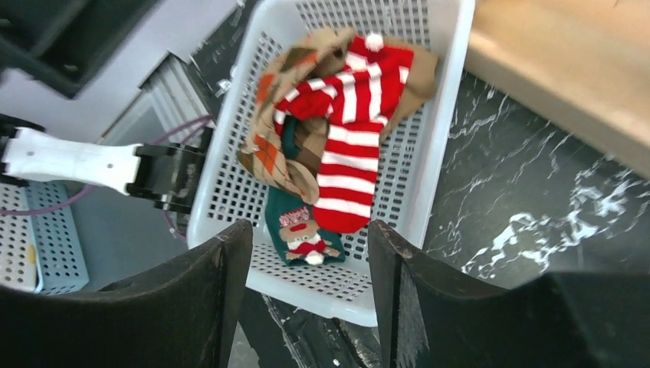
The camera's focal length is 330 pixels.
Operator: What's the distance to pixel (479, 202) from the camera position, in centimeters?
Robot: 36.8 cm
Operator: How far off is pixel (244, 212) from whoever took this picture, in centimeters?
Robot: 43.6 cm
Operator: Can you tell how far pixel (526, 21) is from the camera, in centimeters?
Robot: 38.3 cm
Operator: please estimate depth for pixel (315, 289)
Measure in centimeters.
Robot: 32.6 cm
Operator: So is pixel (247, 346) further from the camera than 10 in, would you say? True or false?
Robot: true
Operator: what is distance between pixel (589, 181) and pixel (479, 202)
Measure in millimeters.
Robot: 104 mm
